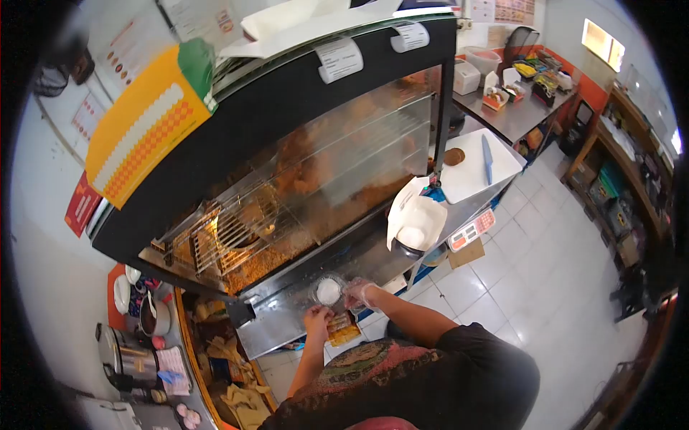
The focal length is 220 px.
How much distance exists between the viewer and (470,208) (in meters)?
0.784

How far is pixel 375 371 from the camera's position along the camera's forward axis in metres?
0.252

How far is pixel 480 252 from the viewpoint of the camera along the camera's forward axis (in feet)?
3.900

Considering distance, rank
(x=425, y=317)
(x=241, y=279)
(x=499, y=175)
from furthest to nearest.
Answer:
1. (x=499, y=175)
2. (x=241, y=279)
3. (x=425, y=317)

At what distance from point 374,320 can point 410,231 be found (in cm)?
96.6

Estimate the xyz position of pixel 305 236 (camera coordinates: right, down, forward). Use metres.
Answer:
(-0.146, 0.087, 0.703)

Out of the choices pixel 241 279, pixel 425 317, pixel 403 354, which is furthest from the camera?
pixel 241 279

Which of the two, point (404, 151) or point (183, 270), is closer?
point (183, 270)

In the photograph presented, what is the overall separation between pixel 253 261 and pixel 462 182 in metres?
0.842

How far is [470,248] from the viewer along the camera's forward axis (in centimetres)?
122.0

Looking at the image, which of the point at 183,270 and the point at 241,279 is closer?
the point at 183,270

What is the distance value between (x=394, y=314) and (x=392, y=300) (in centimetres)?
3.9

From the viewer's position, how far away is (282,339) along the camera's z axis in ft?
2.249

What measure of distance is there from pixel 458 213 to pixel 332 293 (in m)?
0.557

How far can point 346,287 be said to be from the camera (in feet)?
2.180

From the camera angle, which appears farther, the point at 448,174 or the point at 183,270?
the point at 448,174

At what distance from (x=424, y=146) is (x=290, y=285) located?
679 mm

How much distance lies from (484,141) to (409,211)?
0.536 metres

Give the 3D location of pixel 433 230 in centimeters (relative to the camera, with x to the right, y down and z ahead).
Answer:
(29.5, 7.3, 74.6)

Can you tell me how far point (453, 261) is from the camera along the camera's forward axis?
47.56 inches

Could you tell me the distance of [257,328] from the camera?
710 mm

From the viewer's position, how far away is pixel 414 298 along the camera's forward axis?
1.392 metres

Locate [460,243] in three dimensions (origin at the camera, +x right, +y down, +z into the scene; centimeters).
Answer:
(54.9, 16.9, 100.1)
